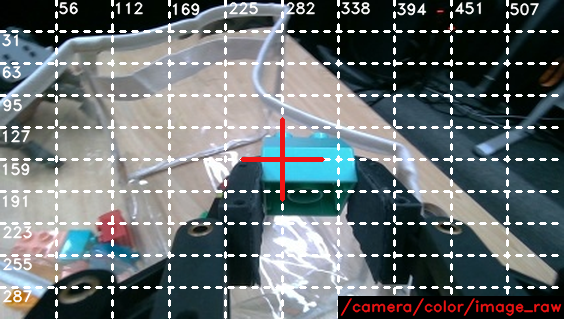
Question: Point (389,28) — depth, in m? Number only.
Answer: 1.52

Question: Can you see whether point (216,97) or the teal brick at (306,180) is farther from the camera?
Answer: point (216,97)

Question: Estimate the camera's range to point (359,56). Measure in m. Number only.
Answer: 1.69

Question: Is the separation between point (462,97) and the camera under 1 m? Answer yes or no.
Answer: No

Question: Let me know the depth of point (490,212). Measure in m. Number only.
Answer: 1.27

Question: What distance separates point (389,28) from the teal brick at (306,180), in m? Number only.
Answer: 1.68

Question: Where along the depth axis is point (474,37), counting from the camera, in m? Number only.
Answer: 1.82

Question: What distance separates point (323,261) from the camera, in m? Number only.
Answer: 0.33

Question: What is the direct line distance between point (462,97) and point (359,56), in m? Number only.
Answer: 0.76

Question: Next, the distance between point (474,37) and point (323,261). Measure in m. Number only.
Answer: 2.09

